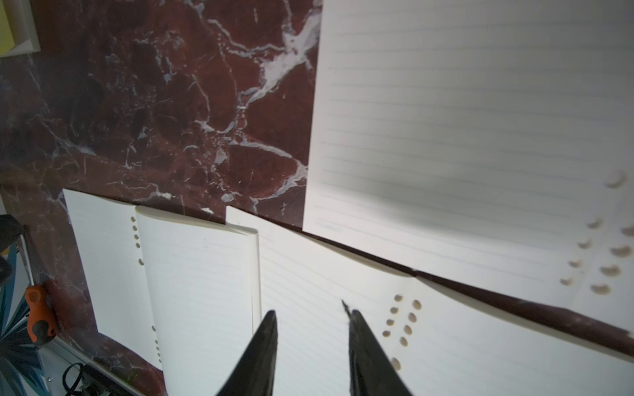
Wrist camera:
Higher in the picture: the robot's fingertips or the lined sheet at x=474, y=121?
The lined sheet at x=474, y=121 is higher in the picture.
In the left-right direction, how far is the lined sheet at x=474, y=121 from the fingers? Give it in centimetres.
Should be 8.0 centimetres to the right.
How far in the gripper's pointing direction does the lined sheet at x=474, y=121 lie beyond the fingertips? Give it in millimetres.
The lined sheet at x=474, y=121 is 52 millimetres ahead.
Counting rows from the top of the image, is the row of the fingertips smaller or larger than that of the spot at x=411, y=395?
The row number is smaller for the fingertips.
